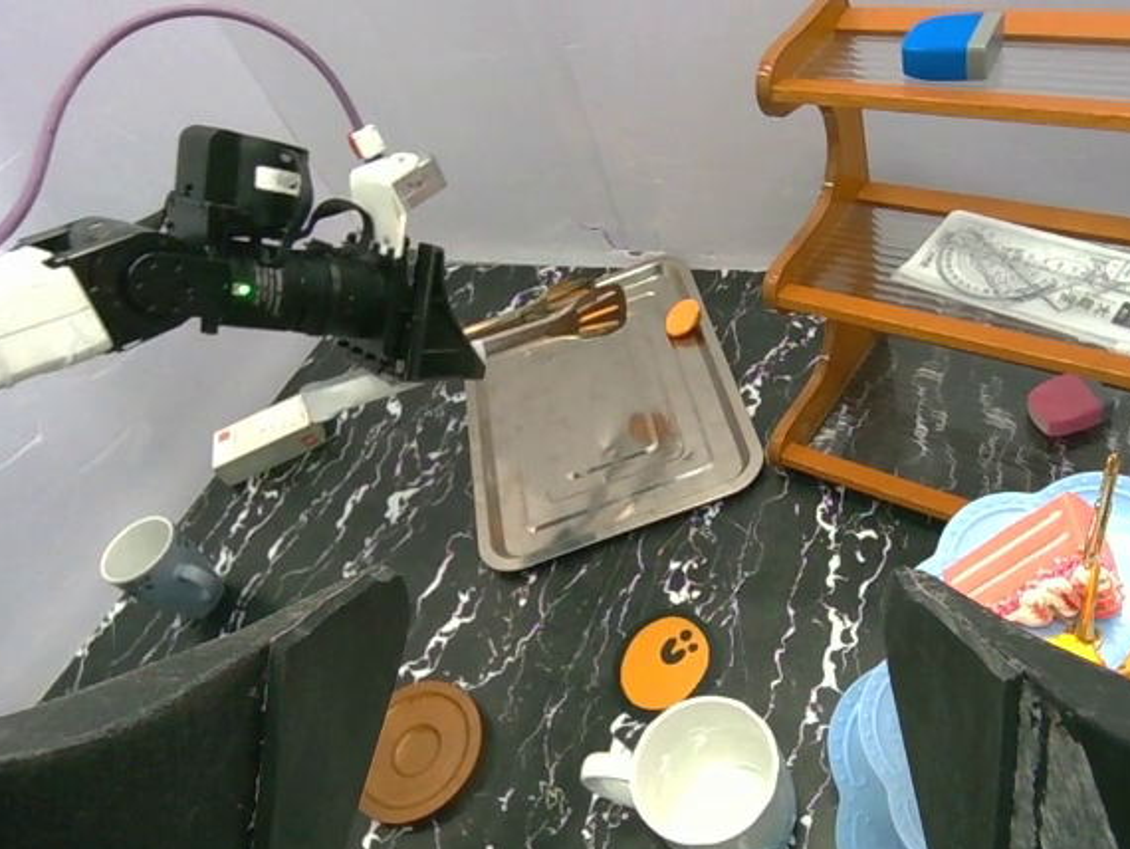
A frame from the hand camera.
[request] If the grey mug were nudged away from the picture's centre line, which way would it travel, right or left?
[reply] left
[request] To centre the grey mug in a zoomed-in view, which direction should the image itself be dragged, right or left?
[reply] right
